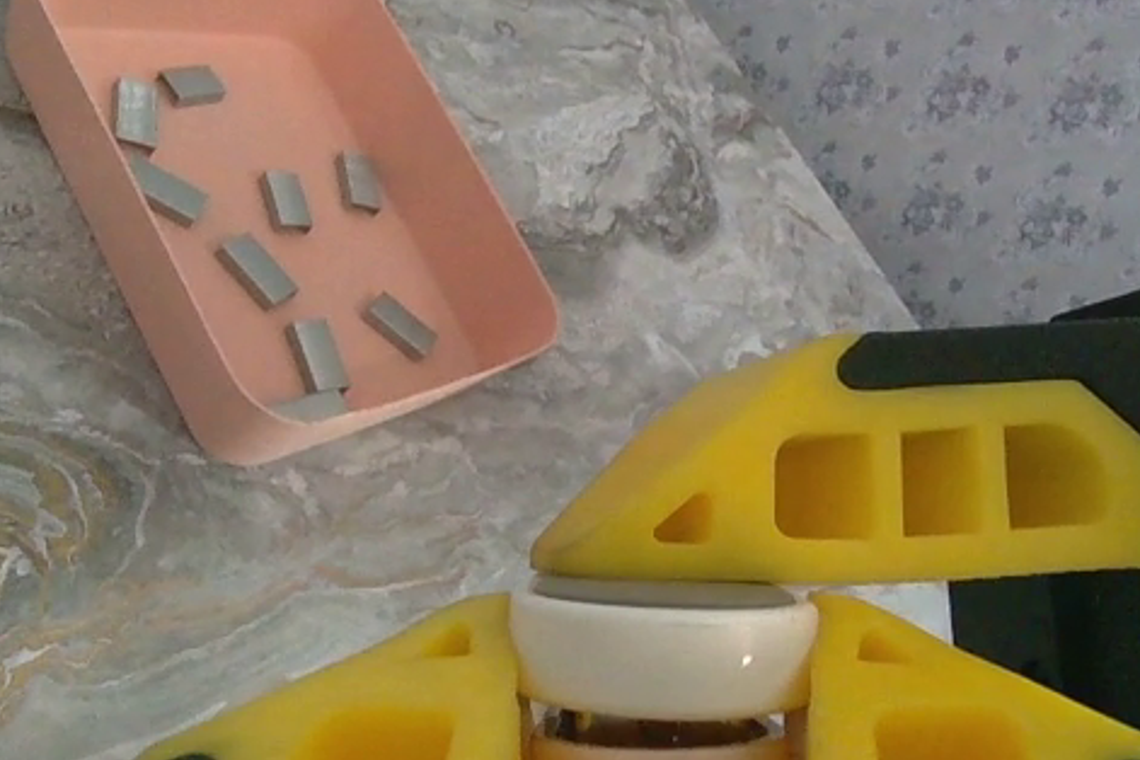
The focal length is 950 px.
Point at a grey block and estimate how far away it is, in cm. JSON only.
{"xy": [250, 262], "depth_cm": 31.4}
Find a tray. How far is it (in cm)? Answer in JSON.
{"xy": [114, 1], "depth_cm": 32.1}
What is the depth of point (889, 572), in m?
0.095
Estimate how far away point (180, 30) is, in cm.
34.8
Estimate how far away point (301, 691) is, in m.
0.071
